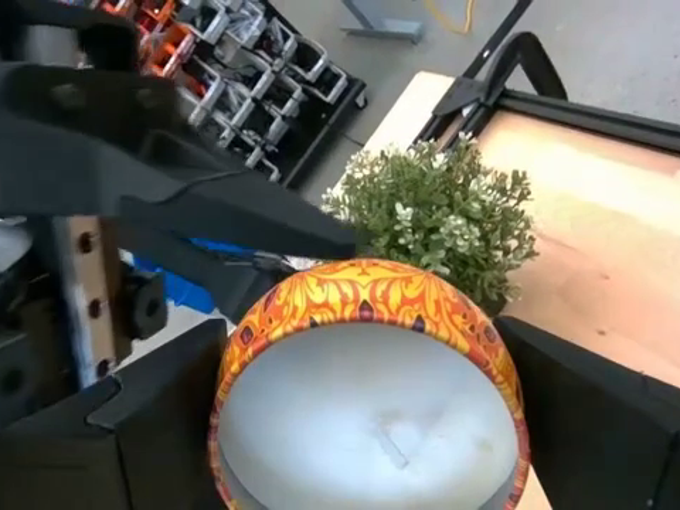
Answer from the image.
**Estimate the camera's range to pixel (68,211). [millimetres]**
96 millimetres

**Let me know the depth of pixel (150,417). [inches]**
3 inches

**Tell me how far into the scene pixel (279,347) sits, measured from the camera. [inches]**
3 inches

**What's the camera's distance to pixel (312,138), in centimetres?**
220 centimetres

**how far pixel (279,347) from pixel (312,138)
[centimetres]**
220 centimetres

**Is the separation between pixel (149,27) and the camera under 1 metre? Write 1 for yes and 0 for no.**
0

